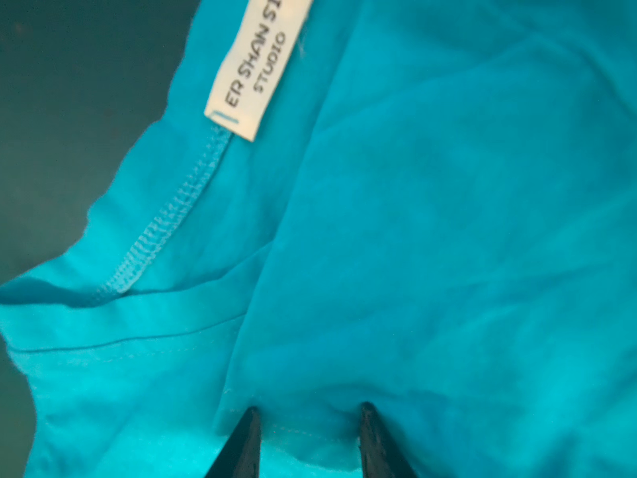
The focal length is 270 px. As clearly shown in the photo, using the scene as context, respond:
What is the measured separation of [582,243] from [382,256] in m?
0.060

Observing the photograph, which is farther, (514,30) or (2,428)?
(2,428)

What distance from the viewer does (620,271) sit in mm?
84

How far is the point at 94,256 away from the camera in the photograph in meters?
0.086

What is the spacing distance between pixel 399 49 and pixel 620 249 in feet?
0.283

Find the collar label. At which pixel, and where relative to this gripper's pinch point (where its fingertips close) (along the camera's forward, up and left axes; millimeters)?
(258, 66), offset (-14, 100, 14)

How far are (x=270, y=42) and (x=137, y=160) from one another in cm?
5.2

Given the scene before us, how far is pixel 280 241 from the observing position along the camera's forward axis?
3.29 inches

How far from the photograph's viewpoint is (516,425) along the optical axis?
3.63 inches

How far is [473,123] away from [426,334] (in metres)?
0.062

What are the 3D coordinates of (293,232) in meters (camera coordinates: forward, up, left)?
(0.083, 0.002, 0.008)

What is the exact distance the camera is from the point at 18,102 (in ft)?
0.272

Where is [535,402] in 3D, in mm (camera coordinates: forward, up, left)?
(91, -52, -73)

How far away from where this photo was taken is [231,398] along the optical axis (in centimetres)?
9.2

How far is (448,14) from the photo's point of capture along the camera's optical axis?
2.93 inches

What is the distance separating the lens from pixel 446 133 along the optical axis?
80mm
